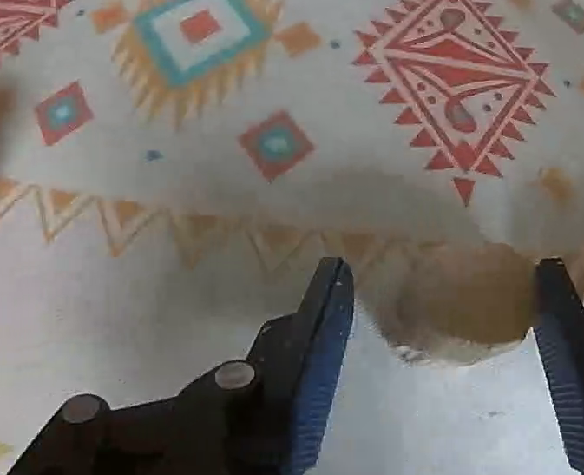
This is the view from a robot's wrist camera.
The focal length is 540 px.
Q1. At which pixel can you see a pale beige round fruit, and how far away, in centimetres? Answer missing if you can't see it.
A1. (464, 304), 10.1 cm

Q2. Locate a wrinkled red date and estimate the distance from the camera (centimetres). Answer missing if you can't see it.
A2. missing

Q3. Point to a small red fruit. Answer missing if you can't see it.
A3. missing

